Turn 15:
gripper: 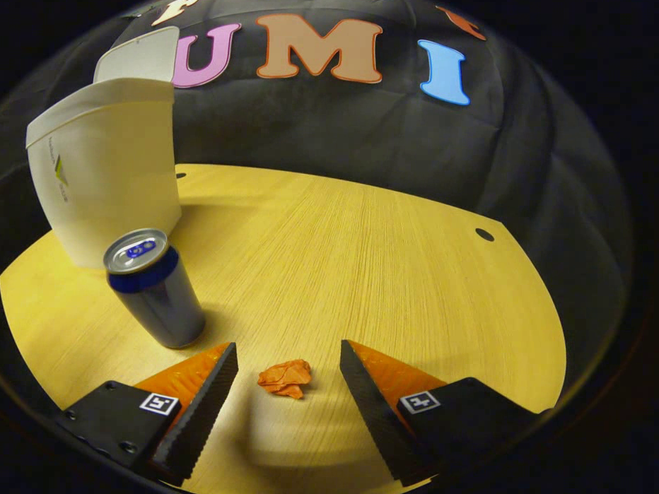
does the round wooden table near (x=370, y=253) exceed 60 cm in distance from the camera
no

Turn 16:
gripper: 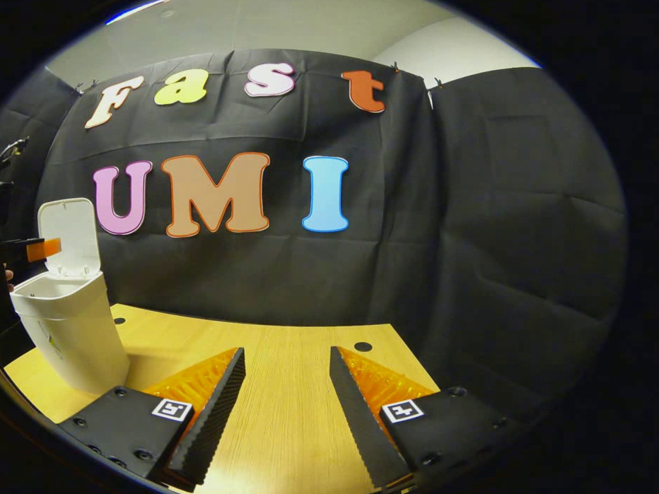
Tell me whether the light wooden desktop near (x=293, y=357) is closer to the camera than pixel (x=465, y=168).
yes

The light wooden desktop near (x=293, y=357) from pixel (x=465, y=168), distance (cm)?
roughly 93.7 cm

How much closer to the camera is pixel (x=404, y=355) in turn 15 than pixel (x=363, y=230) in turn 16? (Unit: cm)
58.3 cm

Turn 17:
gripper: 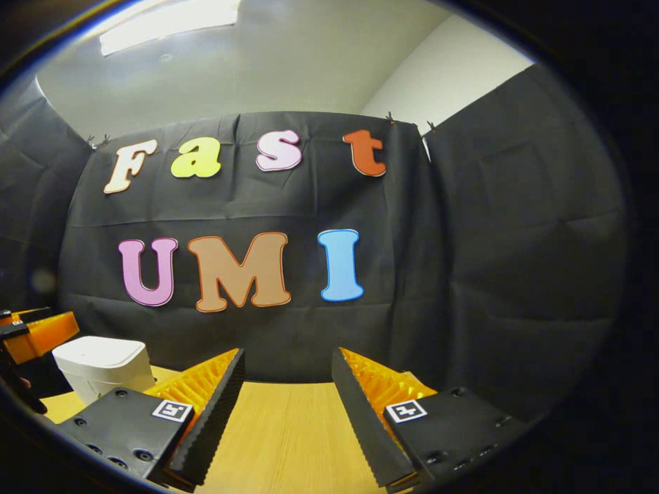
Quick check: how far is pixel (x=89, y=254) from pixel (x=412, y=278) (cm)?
roughly 130.9 cm

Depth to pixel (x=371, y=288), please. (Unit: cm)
roughly 81.9 cm

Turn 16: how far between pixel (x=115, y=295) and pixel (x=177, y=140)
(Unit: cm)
roughly 74.0 cm

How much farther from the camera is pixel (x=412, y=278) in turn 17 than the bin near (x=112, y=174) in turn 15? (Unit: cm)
70.3 cm

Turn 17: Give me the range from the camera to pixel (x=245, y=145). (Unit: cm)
roughly 86.6 cm

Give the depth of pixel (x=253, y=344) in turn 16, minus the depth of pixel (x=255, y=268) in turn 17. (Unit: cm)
-16.2 cm

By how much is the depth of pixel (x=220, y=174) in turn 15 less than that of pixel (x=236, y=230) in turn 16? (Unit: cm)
13.0 cm

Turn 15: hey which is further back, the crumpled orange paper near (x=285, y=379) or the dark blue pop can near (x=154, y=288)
the crumpled orange paper

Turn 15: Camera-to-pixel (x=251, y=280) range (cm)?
roughly 25.9 cm

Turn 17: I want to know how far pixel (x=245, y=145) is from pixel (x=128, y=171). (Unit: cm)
roughly 56.4 cm

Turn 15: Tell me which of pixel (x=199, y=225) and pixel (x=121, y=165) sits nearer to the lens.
pixel (x=121, y=165)

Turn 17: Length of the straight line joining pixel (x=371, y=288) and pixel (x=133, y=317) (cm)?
roughly 93.3 cm

